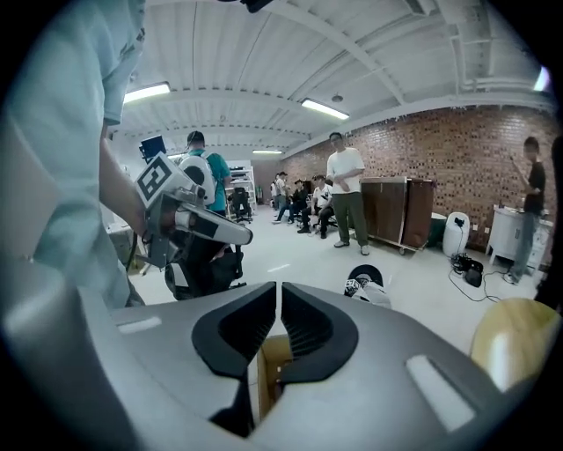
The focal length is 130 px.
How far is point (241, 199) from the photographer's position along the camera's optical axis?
13.164 feet

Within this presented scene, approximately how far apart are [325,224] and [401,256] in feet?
4.687

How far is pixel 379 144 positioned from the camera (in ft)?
7.741

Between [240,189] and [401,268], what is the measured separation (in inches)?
163.70

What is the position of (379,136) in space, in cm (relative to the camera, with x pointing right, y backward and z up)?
(223.9, -229.9, 192.0)

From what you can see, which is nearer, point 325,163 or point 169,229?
point 169,229

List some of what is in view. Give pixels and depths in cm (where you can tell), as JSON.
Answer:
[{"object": "cabinet", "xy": [391, 208], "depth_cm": 152.3}, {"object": "rough red brick wall", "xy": [458, 151]}]

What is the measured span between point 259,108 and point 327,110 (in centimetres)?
154.0

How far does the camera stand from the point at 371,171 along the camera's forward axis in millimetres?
2706

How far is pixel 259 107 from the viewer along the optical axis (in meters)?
2.469

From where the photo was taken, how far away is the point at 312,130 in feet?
12.976

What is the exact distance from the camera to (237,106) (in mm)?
2299

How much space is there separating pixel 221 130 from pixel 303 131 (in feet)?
8.825

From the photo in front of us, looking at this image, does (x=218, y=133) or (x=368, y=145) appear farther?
(x=218, y=133)

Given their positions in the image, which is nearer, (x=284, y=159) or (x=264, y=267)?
(x=264, y=267)

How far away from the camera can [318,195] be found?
9.016 ft

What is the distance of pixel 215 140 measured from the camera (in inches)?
155.35

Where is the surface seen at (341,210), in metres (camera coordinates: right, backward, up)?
(0.904, -1.871, 0.157)
